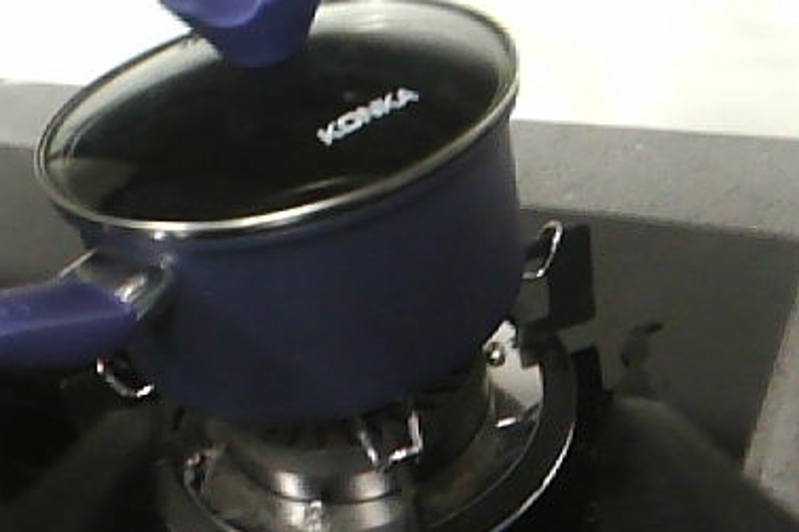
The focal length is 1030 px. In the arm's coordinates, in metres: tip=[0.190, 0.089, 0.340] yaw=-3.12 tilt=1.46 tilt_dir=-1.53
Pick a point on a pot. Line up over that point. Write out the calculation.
Pot: pixel (284, 186)
Going straight down, the gripper lands: below the image
Gap right in the image: about -0.039 m
Gap up in the image: about 0.177 m
Image right, in the arm's axes = (cos(yaw), sin(yaw)) = (cos(-3.12), sin(-3.12)) = (-1.000, -0.022)
Image up, in the arm's axes = (-sin(yaw), cos(yaw)) = (0.022, -1.000)
Move = gap right * image right + gap up * image up = -0.039 * (-1.000, -0.022) + 0.177 * (0.022, -1.000) = (0.043, -0.176) m
Target = tip + move = (0.190, 0.089) + (0.043, -0.176) = (0.233, -0.087) m
Length of the move = sqrt(0.043^2 + (-0.176)^2) = 0.181 m
Already lined up (within 0.02 m)? 0.181 >= 0.02, so no
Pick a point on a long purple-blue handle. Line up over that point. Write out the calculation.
Long purple-blue handle: pixel (62, 324)
Going straight down, the gripper lands: below the image
Gap right in the image: about -0.099 m
Gap up in the image: about 0.140 m
Image right, in the arm's axes = (cos(yaw), sin(yaw)) = (cos(-3.12), sin(-3.12)) = (-1.000, -0.022)
Image up, in the arm's axes = (-sin(yaw), cos(yaw)) = (0.022, -1.000)
Move = gap right * image right + gap up * image up = -0.099 * (-1.000, -0.022) + 0.140 * (0.022, -1.000) = (0.102, -0.138) m
Target = tip + move = (0.190, 0.089) + (0.102, -0.138) = (0.292, -0.049) m
Length of the move = sqrt(0.102^2 + (-0.138)^2) = 0.172 m
Already lined up (within 0.02 m)? 0.172 >= 0.02, so no
